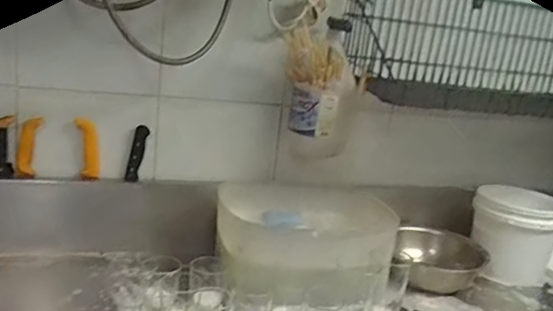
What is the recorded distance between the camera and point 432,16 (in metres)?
1.311

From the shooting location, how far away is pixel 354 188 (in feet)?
3.991

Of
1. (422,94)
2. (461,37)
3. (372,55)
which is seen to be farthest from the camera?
(461,37)

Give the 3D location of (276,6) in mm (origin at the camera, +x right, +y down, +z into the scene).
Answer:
(-1, -333, 1219)

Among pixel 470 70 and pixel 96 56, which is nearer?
pixel 96 56

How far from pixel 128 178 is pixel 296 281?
18.48 inches

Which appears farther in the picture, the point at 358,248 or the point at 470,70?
the point at 470,70

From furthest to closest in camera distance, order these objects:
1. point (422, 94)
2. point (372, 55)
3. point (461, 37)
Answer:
point (461, 37) > point (372, 55) > point (422, 94)

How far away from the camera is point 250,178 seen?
53.53 inches

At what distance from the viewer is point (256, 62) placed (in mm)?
1253

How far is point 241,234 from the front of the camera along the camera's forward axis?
1067mm

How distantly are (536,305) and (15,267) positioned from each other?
1.158 meters

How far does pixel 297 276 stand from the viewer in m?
1.016

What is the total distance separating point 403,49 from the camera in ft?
4.370

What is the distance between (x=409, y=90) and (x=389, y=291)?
42.0 centimetres

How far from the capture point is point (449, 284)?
3.958ft

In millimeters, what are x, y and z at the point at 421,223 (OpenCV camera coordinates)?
(402, 189, 1516)

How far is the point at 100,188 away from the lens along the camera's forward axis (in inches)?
47.93

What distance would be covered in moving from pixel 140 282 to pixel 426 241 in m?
0.713

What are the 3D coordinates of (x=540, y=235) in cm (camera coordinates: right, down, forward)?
(63.7, 19.4, 131.9)

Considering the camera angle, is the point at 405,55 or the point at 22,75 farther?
the point at 405,55

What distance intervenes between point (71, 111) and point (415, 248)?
2.908 feet

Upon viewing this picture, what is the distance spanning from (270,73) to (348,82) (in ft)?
0.601
